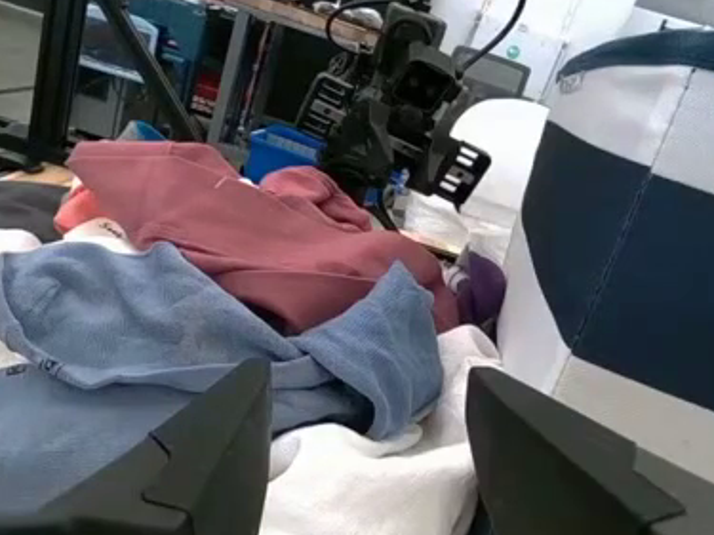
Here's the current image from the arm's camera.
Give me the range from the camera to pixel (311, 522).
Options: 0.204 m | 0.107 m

0.204 m

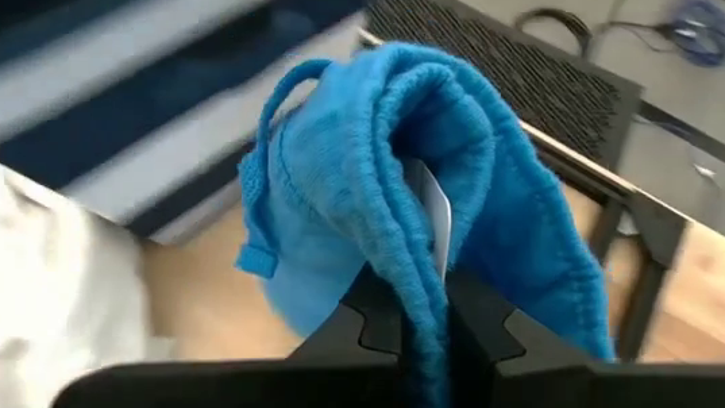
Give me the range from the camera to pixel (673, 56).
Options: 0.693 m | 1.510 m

1.510 m

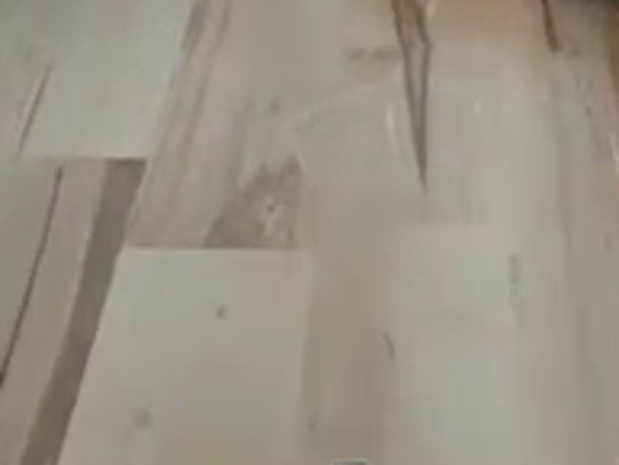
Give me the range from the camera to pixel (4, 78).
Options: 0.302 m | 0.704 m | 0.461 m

0.302 m

